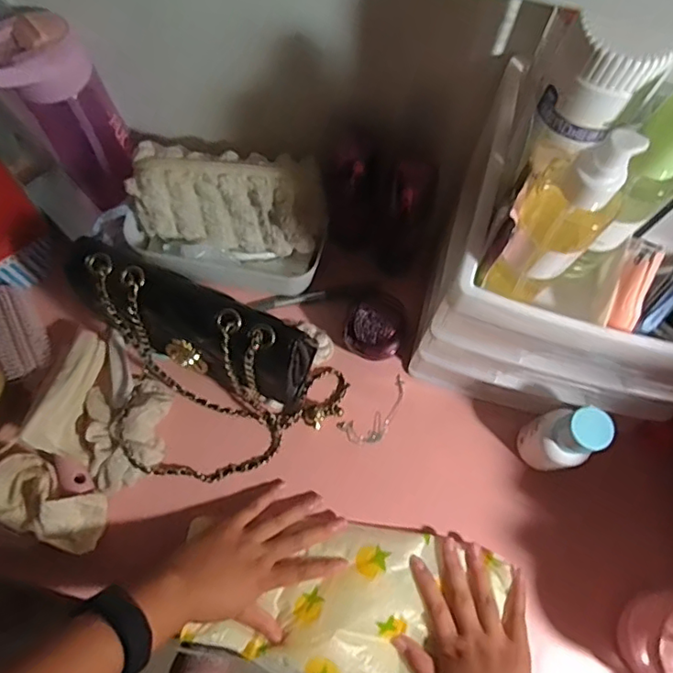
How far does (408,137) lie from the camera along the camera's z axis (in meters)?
0.492

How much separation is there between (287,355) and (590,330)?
218 mm

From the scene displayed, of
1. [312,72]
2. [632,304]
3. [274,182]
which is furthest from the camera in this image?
[274,182]

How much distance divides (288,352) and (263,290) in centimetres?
16.9

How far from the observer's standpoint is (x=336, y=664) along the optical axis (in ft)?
1.559

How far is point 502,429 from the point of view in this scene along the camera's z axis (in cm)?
55.7

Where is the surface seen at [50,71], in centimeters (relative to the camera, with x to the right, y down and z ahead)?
(-22.6, -21.0, 44.0)

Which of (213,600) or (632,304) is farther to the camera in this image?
(213,600)

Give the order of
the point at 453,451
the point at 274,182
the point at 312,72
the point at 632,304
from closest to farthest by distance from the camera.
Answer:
1. the point at 632,304
2. the point at 312,72
3. the point at 274,182
4. the point at 453,451

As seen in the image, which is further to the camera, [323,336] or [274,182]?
[323,336]

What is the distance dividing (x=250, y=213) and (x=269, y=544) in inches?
12.14

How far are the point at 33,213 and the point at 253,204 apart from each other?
20.9cm

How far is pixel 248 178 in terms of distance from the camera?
1.669ft

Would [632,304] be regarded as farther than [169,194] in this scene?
No

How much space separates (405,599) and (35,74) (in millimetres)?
531

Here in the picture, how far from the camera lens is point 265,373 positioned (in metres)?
0.448

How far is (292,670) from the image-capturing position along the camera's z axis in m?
0.480

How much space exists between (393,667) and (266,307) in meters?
0.360

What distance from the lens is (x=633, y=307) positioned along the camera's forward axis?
361 millimetres

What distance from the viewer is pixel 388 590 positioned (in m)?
0.494

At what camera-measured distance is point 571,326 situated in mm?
368

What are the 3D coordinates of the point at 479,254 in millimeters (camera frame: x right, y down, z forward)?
(94, -54, 365)

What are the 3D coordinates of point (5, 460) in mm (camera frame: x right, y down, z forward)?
(-307, 115, 517)
